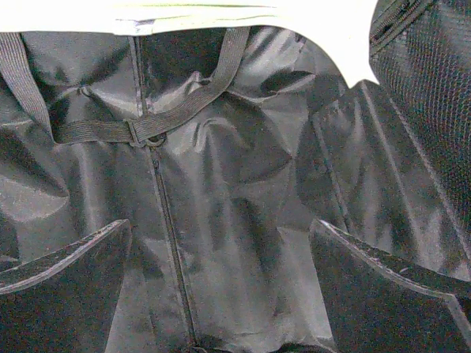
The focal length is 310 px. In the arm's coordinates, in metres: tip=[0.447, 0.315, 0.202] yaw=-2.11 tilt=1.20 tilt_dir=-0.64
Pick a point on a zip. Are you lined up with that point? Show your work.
Zip: at (171, 236)
Going straight down, the gripper lands at: (177, 257)
Gap right in the image: about -0.007 m
Gap up in the image: about 0.021 m
Image right, in the arm's axes = (cos(yaw), sin(yaw)) = (cos(-2.11), sin(-2.11)) = (-0.513, -0.858)
Image up, in the arm's axes = (-sin(yaw), cos(yaw)) = (0.858, -0.513)
Move = gap right * image right + gap up * image up = -0.007 * (-0.513, -0.858) + 0.021 * (0.858, -0.513) = (0.022, -0.005) m
Target = tip + move = (0.447, 0.315) + (0.022, -0.005) = (0.469, 0.310) m
Distance to move = sqrt(0.022^2 + (-0.005)^2) = 0.023 m
Lined up (within 0.02 m)? 0.023 >= 0.02, so no
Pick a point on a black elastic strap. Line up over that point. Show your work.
Black elastic strap: at (178, 118)
Going straight down, the gripper lands at: (177, 257)
Gap right in the image: about -0.005 m
Gap up in the image: about 0.147 m
Image right, in the arm's axes = (cos(yaw), sin(yaw)) = (cos(-2.11), sin(-2.11)) = (-0.513, -0.858)
Image up, in the arm's axes = (-sin(yaw), cos(yaw)) = (0.858, -0.513)
Move = gap right * image right + gap up * image up = -0.005 * (-0.513, -0.858) + 0.147 * (0.858, -0.513) = (0.129, -0.071) m
Target = tip + move = (0.447, 0.315) + (0.129, -0.071) = (0.576, 0.244) m
Distance to move = sqrt(0.129^2 + (-0.071)^2) = 0.147 m
Lined up to begin with (within 0.02 m)? 0.147 >= 0.02, so no
